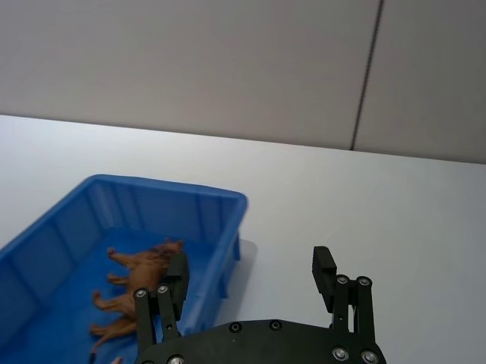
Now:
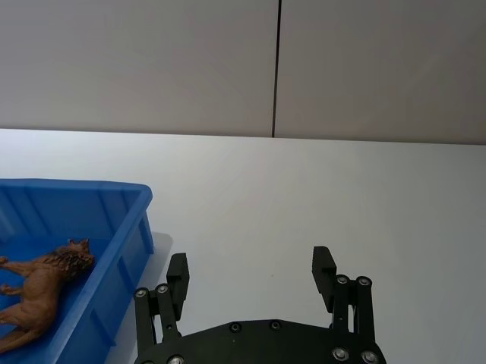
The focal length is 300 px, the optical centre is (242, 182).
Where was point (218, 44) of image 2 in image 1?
[308, 54]
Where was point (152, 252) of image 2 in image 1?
[239, 259]
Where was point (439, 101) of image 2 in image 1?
out of view
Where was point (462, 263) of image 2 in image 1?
out of view
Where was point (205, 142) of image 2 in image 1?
[284, 151]
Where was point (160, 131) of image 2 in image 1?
[238, 136]
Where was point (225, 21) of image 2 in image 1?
[319, 31]
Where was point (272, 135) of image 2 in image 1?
[352, 147]
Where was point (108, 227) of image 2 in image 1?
[199, 229]
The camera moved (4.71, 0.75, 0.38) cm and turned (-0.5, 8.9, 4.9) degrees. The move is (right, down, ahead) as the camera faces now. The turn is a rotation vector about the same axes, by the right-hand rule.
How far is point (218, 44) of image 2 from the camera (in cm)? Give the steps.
Match in image 1: (308, 54)
Lens distortion: small
Without the rotation = (308, 54) rotated by (0.5, -8.9, -4.9) degrees = (250, 50)
Parallax in x = 250 - 218 = 32 px
Pixels from centre = 250 - 242 = 8 px
Depth = (focal length * move right - pixels from centre * move ahead) / parallax = (300 * 4.71 - 8 * 0.38) / 32 = (1413 - 3.04) / 32 = 1409.96 / 32 = 44.1 cm
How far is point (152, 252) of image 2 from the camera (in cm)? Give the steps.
Match in image 1: (239, 259)
Lens distortion: small
Without the rotation = (239, 259) rotated by (0.5, -8.9, -4.9) degrees = (199, 259)
Parallax in x = 199 - 152 = 47 px
Pixels from centre = 199 - 242 = -43 px
Depth = (focal length * move right - pixels from centre * move ahead) / parallax = (300 * 4.71 - (-43) * 0.38) / 47 = (1413 - (-16.34)) / 47 = 1429.34 / 47 = 30.4 cm
